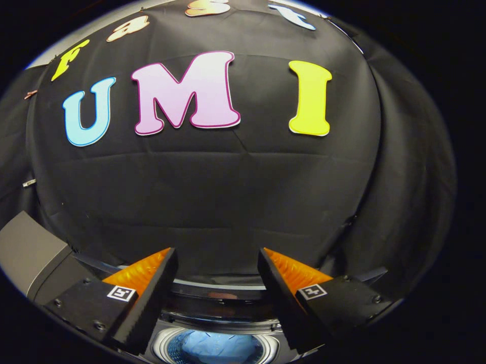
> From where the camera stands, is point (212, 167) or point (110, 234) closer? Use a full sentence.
When point (212, 167) and point (110, 234) are compared by distance to the camera, the closer is point (212, 167).
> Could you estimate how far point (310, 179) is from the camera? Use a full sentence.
The estimated depth of point (310, 179) from the camera is 548 millimeters.
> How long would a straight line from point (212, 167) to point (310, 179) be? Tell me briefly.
From point (212, 167) to point (310, 179) it is 336 millimeters.
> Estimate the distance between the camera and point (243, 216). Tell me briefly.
The photo places point (243, 216) at a depth of 591 millimeters.
